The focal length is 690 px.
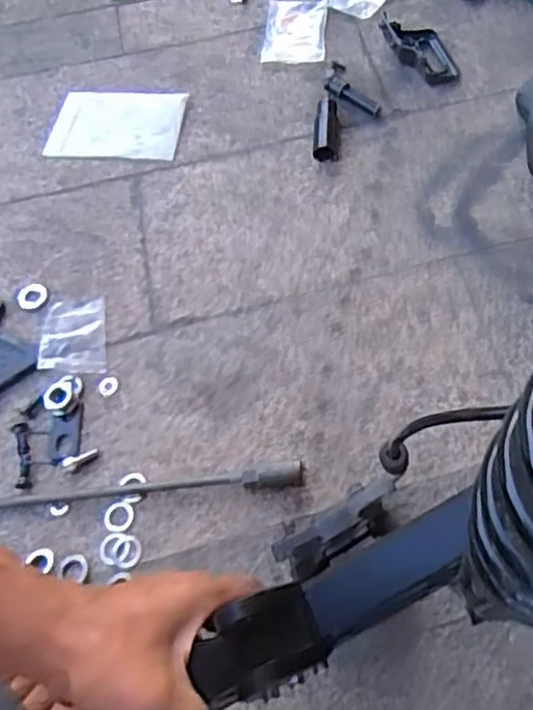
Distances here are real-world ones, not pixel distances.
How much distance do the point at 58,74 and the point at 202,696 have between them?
0.70 m

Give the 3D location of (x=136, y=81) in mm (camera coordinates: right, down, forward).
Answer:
(-158, -334, 807)

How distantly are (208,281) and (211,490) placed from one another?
0.654 ft

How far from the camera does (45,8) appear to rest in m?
0.86

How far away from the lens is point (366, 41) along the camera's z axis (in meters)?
0.79

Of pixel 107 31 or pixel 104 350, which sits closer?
pixel 104 350

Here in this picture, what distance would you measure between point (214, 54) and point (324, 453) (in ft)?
1.67

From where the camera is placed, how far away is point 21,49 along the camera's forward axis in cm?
83.6

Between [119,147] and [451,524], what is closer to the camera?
[451,524]

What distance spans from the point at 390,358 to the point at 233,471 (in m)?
0.17

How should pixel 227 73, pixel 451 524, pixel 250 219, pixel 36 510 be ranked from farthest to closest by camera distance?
pixel 227 73 → pixel 250 219 → pixel 36 510 → pixel 451 524

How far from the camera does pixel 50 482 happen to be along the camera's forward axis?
0.63 meters

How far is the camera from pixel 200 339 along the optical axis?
67.3cm

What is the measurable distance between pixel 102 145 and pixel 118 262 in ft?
0.53

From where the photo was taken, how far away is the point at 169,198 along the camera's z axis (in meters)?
0.73

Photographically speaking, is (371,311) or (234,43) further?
(234,43)

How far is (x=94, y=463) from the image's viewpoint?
2.076 feet

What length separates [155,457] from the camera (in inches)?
24.77

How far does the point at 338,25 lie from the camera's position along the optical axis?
31.49 inches

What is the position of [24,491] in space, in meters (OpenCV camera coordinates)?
(-0.196, 0.105, 0.626)

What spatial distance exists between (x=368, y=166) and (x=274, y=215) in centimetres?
12.0

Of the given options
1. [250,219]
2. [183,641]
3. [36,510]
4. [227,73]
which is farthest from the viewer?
[227,73]

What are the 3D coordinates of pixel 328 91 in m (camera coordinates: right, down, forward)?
(0.071, -0.309, 0.758)
